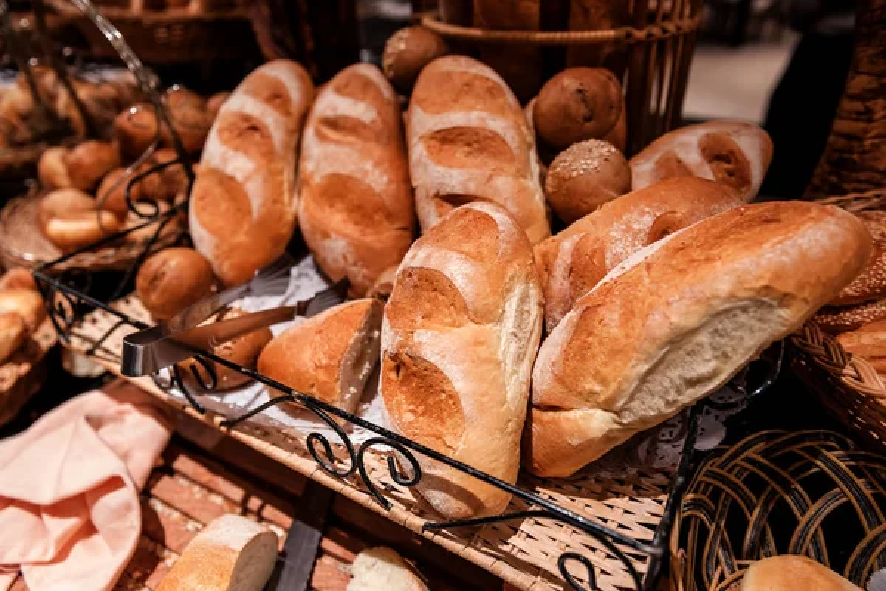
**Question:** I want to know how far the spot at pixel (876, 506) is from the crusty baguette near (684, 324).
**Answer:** about 21.7 cm

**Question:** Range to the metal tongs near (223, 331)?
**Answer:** about 54.6 cm

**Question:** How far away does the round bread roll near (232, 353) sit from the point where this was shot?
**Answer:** about 56.7 cm

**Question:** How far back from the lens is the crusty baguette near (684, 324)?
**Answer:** about 39.6 cm

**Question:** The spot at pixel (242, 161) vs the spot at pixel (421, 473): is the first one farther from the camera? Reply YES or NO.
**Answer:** YES

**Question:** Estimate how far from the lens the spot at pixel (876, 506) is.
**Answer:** about 47.3 cm

